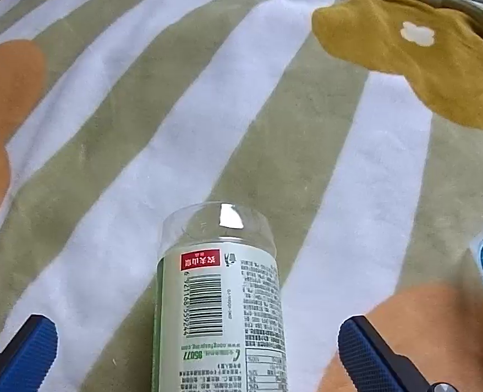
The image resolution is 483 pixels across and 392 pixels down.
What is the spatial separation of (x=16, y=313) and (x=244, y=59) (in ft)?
0.918

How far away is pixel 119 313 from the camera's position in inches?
7.16

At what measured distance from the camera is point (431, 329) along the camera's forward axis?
174mm

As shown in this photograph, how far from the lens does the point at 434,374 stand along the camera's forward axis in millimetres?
158

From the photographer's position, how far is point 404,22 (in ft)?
1.119

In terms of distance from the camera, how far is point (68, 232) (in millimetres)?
212

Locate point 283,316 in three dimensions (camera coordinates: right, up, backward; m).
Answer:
(0.025, -0.067, -0.183)

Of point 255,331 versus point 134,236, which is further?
point 134,236

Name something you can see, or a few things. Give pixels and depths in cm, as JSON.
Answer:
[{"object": "blanket", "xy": [96, 157], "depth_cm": 25.1}]

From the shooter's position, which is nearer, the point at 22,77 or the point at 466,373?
the point at 466,373

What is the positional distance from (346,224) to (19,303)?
0.223 metres

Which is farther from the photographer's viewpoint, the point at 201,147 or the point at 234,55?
the point at 234,55

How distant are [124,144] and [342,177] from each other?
6.61 inches

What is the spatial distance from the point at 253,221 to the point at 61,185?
14.8 centimetres

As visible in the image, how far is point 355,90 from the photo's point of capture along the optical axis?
27.7 cm

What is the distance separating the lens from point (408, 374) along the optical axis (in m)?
0.077

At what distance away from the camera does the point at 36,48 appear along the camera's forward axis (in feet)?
0.959

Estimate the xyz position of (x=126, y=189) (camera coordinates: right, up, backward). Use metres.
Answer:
(-0.082, 0.006, -0.232)
